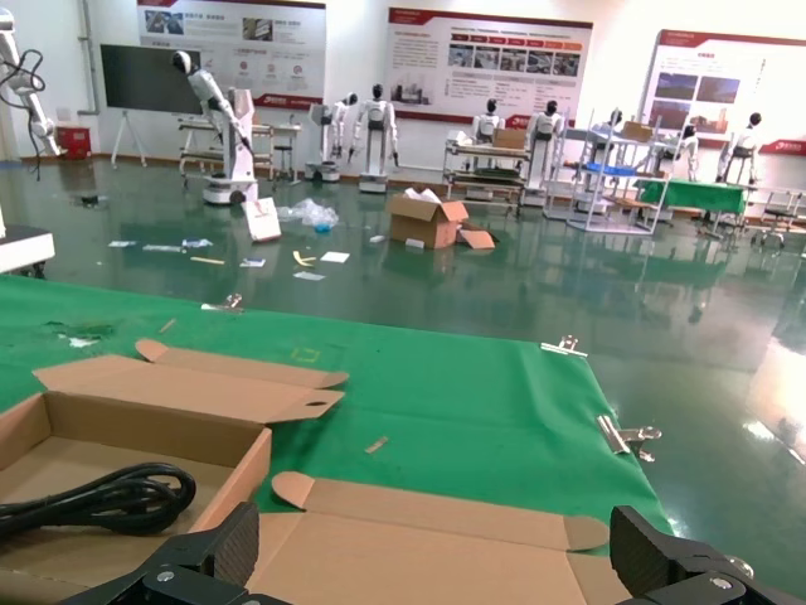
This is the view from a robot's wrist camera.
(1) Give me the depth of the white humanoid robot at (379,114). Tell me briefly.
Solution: Roughly 694.7 centimetres from the viewpoint.
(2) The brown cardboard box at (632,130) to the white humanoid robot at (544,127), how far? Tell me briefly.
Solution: I get 122.9 centimetres.
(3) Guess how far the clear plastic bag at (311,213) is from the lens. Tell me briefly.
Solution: 515.7 centimetres.
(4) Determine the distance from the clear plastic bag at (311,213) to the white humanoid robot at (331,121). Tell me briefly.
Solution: 253.8 centimetres
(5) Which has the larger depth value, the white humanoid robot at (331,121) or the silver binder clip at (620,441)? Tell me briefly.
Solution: It's the white humanoid robot.
